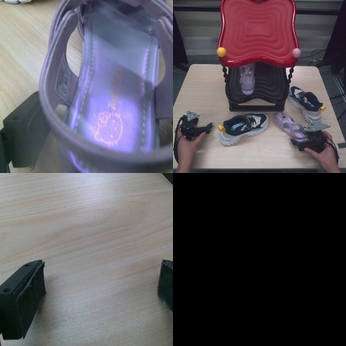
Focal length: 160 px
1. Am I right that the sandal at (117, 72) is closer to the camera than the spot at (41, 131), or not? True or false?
False.
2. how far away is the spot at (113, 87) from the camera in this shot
About 3.7 inches from the camera.
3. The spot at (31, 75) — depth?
That's 5.0 inches.
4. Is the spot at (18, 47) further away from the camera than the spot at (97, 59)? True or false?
True.
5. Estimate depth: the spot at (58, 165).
Looks like 3.6 inches.
